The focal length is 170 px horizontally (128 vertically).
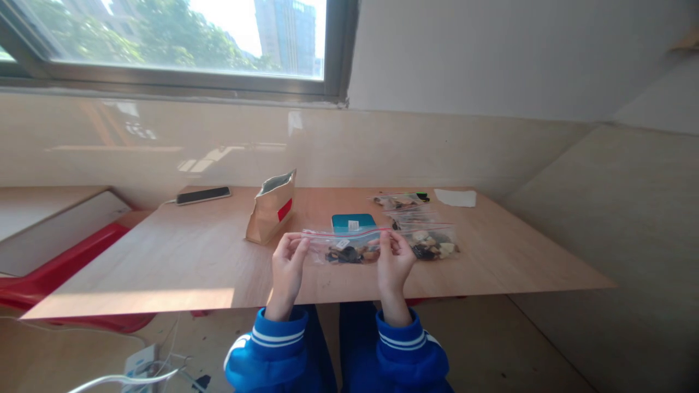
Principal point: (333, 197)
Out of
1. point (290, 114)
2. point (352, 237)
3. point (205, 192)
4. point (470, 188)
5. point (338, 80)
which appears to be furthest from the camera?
point (290, 114)

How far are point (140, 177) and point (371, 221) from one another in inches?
72.99

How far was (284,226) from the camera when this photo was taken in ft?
1.744

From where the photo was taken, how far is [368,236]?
1.019 ft

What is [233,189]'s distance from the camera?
66.9 cm

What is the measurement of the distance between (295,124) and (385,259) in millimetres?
1265

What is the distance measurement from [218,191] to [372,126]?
0.628 meters

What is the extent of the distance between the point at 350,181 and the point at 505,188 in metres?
0.675

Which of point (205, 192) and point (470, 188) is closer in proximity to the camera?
point (205, 192)

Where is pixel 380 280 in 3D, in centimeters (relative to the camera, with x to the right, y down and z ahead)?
(7.3, 17.1, 27.1)

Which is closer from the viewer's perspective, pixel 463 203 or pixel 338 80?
pixel 338 80

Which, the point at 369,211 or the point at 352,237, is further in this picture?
the point at 369,211

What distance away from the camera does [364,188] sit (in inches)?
28.99

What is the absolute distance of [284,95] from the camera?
0.489 metres

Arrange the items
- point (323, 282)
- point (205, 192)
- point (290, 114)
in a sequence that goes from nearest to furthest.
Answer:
point (323, 282)
point (205, 192)
point (290, 114)

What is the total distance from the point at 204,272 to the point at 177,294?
2.32 inches

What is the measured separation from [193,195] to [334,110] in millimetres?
621

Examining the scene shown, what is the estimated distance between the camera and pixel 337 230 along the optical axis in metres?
0.499

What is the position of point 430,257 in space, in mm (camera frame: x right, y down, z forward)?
(245, 201, 440)

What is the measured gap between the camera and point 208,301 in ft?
1.119

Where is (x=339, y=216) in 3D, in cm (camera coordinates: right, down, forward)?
(1.8, 7.9, 54.3)

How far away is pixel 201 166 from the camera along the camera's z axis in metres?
2.046

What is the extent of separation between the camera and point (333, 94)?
49.0 cm
